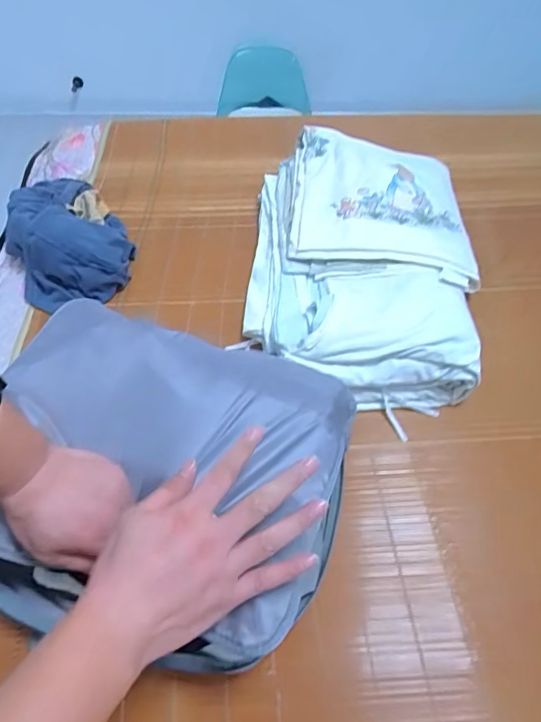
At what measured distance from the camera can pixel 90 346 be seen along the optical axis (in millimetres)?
536

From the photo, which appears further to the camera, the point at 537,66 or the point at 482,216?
the point at 537,66

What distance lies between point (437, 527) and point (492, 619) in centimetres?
10.5

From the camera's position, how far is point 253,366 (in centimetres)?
55.0

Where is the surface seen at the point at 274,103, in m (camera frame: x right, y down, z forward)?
(0.017, -0.956, 1.723)

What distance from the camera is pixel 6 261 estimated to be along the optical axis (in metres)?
0.80

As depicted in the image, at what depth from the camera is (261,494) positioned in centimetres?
37.2

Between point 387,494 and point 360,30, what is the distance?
1.23 m

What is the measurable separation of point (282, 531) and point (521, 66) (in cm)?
149.9

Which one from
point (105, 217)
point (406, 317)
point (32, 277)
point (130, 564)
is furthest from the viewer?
point (105, 217)

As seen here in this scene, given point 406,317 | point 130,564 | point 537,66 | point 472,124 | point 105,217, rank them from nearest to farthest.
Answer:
point 130,564, point 406,317, point 105,217, point 472,124, point 537,66

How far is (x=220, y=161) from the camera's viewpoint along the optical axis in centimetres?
97.6

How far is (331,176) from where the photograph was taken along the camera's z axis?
2.593 ft

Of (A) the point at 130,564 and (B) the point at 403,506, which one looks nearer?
(A) the point at 130,564

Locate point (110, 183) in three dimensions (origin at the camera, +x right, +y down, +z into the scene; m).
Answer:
(-0.320, -0.354, 0.925)

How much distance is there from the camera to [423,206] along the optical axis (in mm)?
762

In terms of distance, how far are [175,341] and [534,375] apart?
1.698 ft

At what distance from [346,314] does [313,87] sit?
1241mm

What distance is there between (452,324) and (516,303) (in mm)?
211

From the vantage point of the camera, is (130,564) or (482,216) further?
(482,216)

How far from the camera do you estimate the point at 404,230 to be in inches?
28.45

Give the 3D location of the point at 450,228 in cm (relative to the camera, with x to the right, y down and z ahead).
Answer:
(29.6, -21.8, 76.3)

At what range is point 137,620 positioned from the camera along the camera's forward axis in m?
0.32
